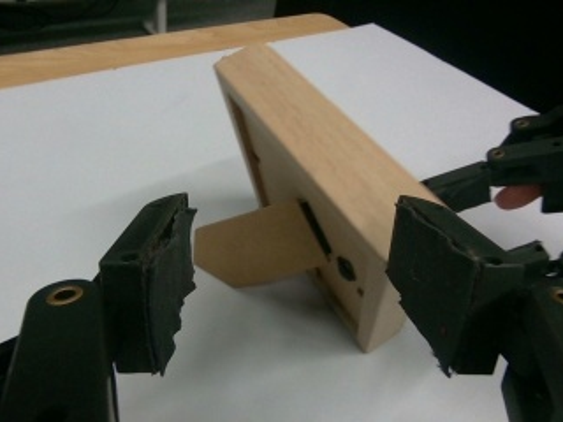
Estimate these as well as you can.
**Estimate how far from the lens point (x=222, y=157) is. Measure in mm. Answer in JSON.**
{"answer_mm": 301}

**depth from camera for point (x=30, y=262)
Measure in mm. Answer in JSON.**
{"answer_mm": 205}

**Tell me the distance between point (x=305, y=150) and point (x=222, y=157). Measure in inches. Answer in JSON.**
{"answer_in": 6.8}

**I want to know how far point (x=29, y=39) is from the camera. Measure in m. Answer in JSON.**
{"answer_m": 1.550}

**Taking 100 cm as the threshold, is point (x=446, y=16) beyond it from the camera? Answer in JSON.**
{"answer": false}

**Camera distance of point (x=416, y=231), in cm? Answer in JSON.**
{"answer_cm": 8.6}

